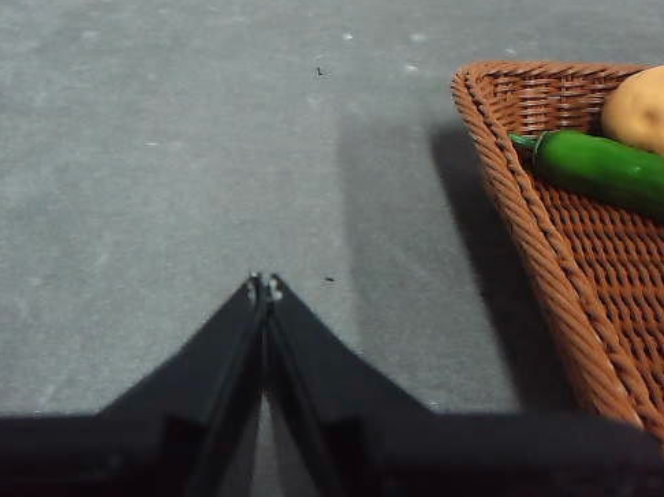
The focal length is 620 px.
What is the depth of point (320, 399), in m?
0.082
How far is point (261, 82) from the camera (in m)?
0.491
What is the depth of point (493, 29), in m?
0.600
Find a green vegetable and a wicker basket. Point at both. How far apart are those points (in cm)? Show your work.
Green vegetable: at (626, 176), depth ≈ 30.4 cm
Wicker basket: at (611, 271), depth ≈ 28.5 cm
Difference across the image ≈ 4.7 cm
Depth difference = 30.4 − 28.5 = 1.9 cm
Distance = √(difference across the image² + depth difference²) = √(4.7² + 1.9²) = 5.1 cm
